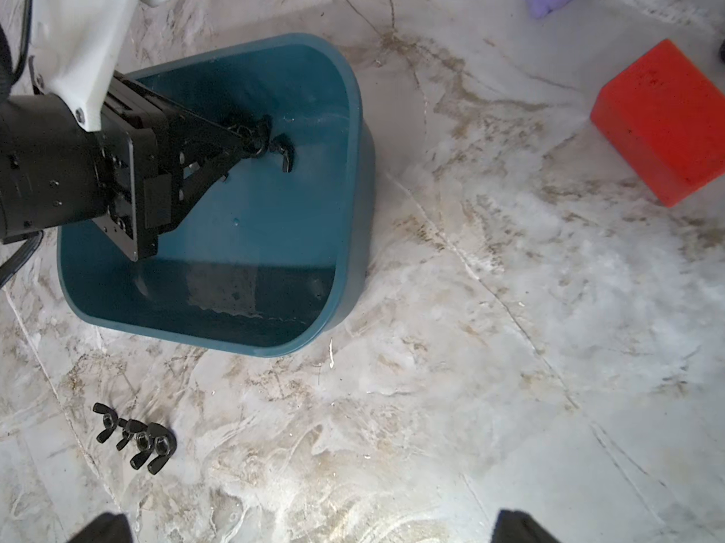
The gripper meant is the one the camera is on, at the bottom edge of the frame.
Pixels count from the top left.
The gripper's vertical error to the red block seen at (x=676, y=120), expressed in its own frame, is 8.3cm up.
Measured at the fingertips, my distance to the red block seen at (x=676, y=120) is 20.5cm.
